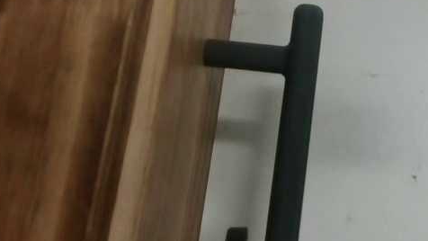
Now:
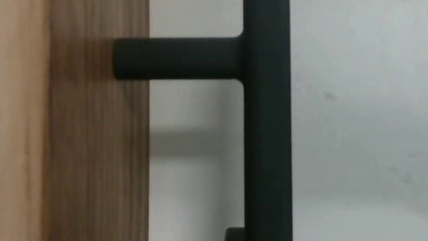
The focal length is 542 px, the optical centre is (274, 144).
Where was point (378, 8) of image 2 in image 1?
out of view
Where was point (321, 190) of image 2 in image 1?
out of view
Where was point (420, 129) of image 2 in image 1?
out of view
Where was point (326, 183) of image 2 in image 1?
out of view
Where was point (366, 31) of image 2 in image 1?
out of view
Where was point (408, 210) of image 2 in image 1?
out of view
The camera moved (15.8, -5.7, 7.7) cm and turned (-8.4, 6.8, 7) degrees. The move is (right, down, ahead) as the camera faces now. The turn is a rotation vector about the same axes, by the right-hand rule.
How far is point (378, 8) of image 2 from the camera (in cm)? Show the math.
In image 1: out of view, so can't triangulate
Depth by eye ≈ 25.6 cm
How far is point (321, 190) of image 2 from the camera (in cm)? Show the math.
In image 1: out of view, so can't triangulate
Depth by eye ≈ 24.9 cm
